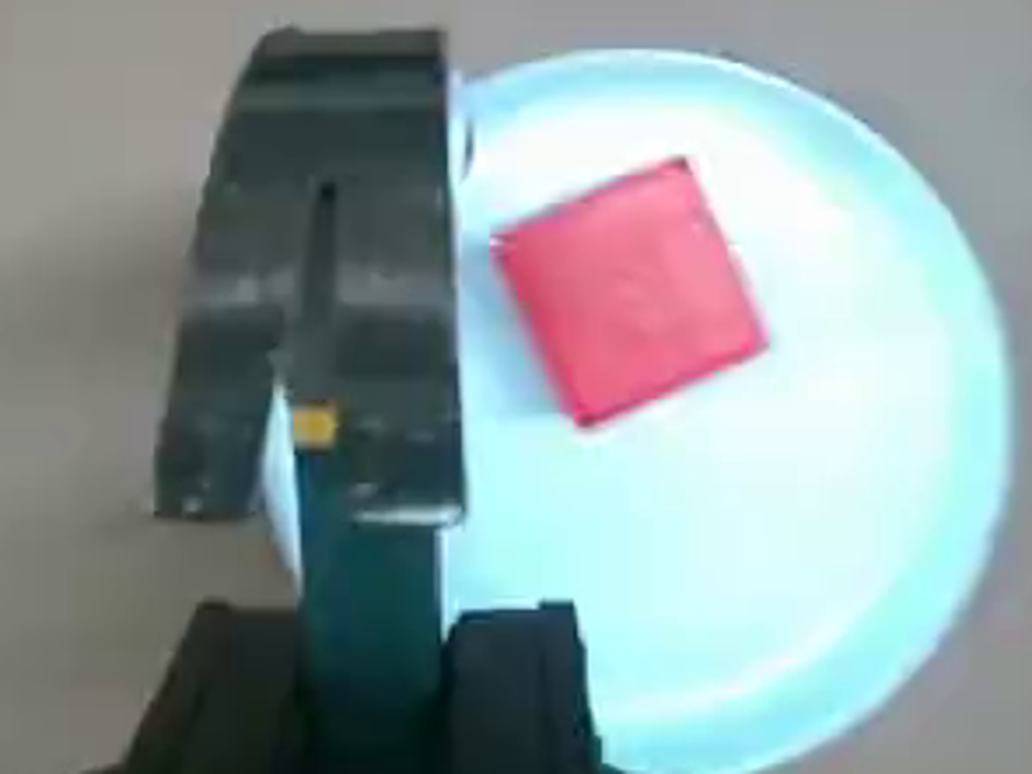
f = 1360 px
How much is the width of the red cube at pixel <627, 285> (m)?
0.047 m
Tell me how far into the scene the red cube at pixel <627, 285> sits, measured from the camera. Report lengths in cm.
29.7 cm
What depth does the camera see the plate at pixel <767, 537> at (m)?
0.345 m
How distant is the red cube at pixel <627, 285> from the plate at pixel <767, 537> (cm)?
9.1 cm
